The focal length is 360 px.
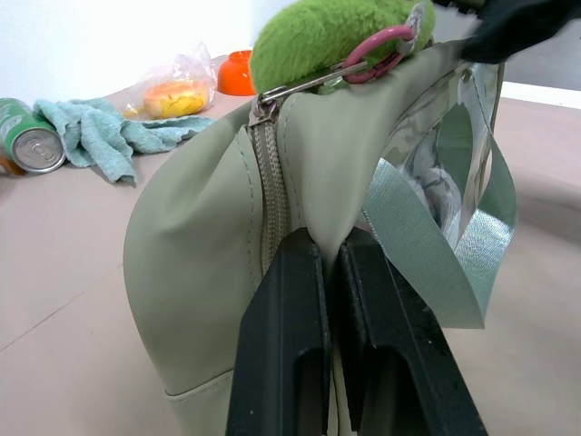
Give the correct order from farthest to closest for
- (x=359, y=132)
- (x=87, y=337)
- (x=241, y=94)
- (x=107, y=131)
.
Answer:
(x=241, y=94) > (x=107, y=131) > (x=87, y=337) > (x=359, y=132)

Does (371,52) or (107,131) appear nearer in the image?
(371,52)

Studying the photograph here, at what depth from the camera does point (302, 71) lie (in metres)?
0.11

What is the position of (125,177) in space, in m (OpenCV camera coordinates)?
(-0.175, -0.043, 0.379)

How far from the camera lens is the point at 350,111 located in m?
0.10

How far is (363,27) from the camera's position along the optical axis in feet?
0.34

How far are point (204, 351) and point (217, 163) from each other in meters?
0.06

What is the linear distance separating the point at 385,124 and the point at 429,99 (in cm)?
5.4

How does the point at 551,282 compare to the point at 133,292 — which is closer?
the point at 133,292

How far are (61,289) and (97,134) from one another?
208 millimetres

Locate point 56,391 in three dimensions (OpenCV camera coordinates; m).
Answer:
(-0.133, 0.099, 0.200)

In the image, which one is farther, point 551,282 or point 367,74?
point 551,282

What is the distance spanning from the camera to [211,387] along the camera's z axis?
10.9 centimetres

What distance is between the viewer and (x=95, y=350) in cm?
22.1

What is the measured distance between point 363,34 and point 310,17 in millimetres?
18

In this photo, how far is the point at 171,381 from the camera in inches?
4.25

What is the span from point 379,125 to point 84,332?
0.757 ft

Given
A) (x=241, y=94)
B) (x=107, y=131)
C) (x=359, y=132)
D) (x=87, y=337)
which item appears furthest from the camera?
(x=241, y=94)

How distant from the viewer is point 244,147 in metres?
0.10

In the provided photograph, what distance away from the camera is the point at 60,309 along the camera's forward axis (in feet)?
0.81

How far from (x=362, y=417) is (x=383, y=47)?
10.1 centimetres

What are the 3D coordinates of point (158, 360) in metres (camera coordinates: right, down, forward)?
(-0.039, 0.042, 0.106)

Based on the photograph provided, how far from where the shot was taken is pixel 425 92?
0.13 metres
